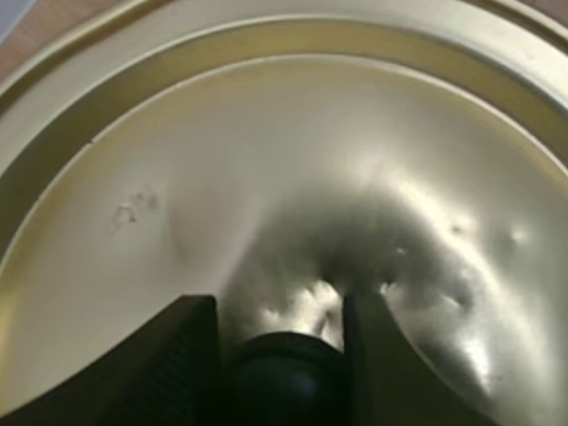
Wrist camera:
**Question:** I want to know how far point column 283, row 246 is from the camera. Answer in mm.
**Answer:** 141

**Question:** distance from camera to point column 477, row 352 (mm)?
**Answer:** 133

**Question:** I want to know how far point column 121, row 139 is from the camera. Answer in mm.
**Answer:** 149

